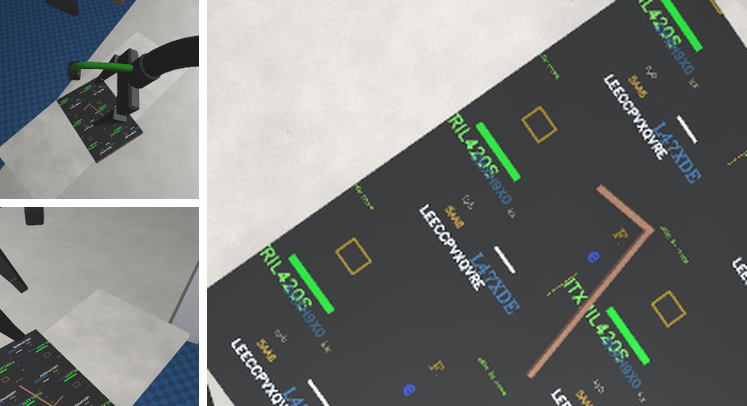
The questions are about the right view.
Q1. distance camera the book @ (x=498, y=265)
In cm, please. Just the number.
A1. 29.3

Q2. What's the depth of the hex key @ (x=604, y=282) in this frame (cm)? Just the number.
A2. 29.2

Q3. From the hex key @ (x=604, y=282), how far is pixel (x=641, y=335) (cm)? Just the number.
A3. 2.6

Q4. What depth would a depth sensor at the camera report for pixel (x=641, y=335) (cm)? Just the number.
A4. 29.5

